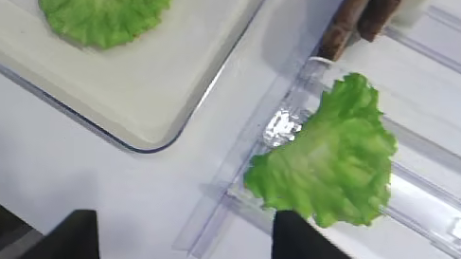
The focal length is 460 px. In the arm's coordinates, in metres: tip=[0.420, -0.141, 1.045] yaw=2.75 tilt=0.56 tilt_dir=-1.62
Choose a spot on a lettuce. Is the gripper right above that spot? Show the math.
Lettuce: pixel (328, 175)
Spot straight below the gripper: (248, 215)
Gap right in the image ≈ 0.054 m
Gap up in the image ≈ 0.026 m
Image right, in the arm's axes = (cos(yaw), sin(yaw)) = (cos(2.75), sin(2.75)) = (-0.924, 0.382)
Image up, in the arm's axes = (-sin(yaw), cos(yaw)) = (-0.382, -0.924)
Move = gap right × image right + gap up × image up = 0.054 × (-0.924, 0.382) + 0.026 × (-0.382, -0.924) = (-0.060, -0.003) m
New position = tip + move = (0.420, -0.141) + (-0.060, -0.003) = (0.360, -0.144) m
Distance to move = √((-0.060)² + (-0.003)²) = 0.060 m
Lined up (within 0.02 m)? 0.060 ≥ 0.02, so no
